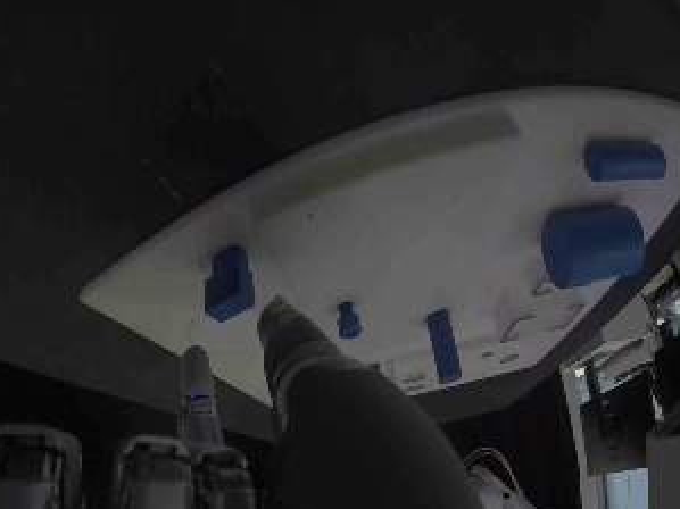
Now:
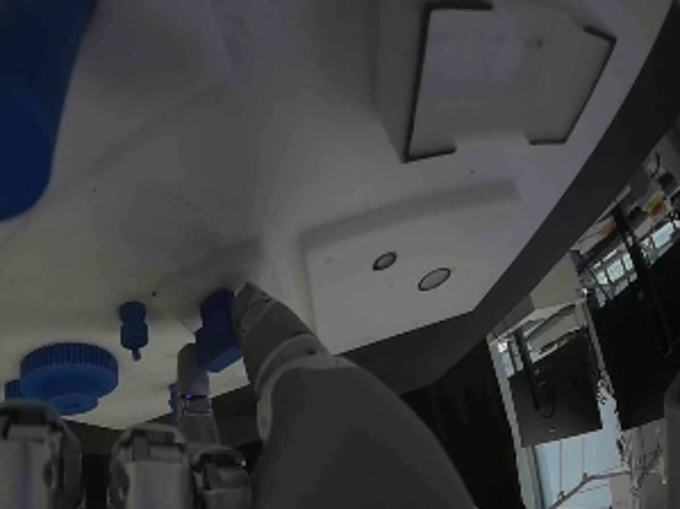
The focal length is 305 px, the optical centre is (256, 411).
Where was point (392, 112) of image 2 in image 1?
[499, 330]
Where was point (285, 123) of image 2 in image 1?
[464, 324]
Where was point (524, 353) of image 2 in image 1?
[593, 383]
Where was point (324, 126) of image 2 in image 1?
[475, 323]
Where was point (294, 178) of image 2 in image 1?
[460, 334]
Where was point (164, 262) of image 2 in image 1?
[401, 355]
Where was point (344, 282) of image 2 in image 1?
[466, 364]
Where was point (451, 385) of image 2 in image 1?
[524, 410]
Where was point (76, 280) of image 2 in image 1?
[365, 358]
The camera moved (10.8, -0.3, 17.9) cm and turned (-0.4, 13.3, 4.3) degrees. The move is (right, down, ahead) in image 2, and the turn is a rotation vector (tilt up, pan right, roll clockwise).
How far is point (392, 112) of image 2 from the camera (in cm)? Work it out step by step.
Same point in image 1: (499, 330)
Lens distortion: too large to triangulate
Depth ≈ 6.3 cm
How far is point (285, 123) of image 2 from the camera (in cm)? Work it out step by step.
Same point in image 1: (464, 324)
Lens distortion: too large to triangulate
Depth ≈ 7.6 cm
